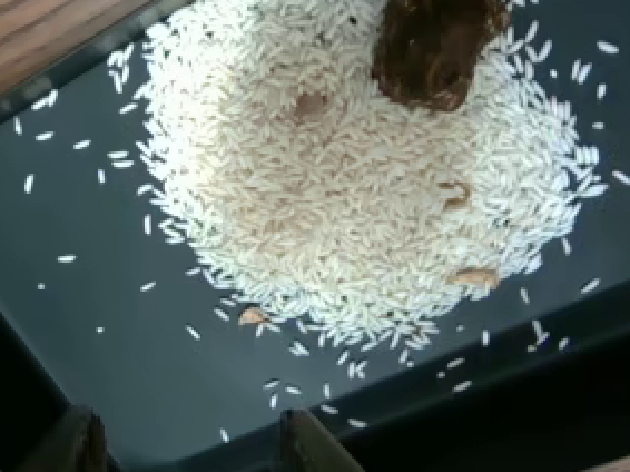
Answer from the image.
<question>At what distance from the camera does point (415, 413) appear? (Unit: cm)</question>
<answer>It's 27.8 centimeters away.</answer>
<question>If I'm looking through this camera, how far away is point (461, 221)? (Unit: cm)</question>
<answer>I'd estimate 24.4 centimeters.</answer>
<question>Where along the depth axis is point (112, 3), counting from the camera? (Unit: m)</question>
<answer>The depth is 0.214 meters.</answer>
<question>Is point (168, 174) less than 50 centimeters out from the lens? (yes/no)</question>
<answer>yes</answer>
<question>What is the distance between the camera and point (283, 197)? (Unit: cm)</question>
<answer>Roughly 23.6 centimeters.</answer>
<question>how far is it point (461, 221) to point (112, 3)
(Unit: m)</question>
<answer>approx 0.131 meters</answer>
